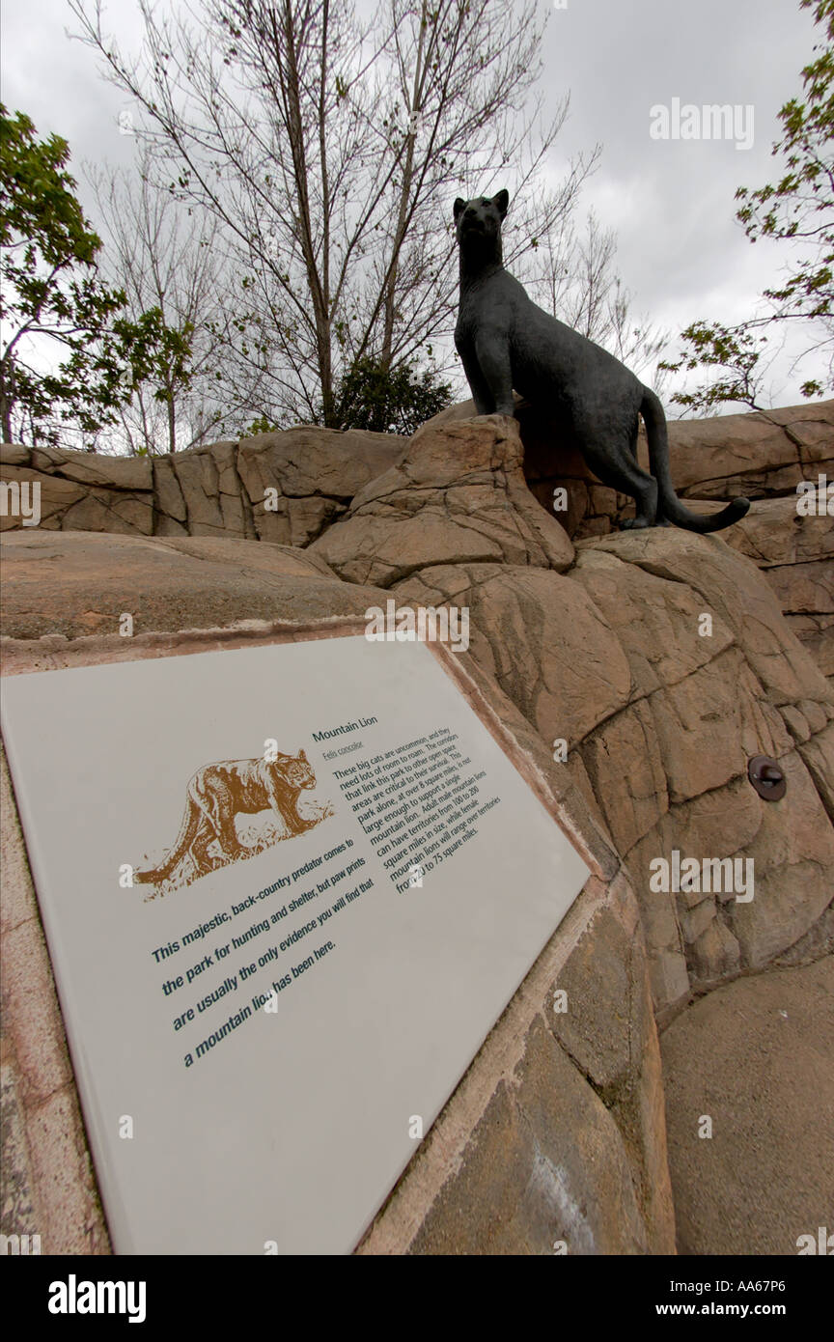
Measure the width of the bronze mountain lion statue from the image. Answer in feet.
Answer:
It measures about 1.4 ft.
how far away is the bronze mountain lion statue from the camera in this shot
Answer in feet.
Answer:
It's about 6.4 ft away.
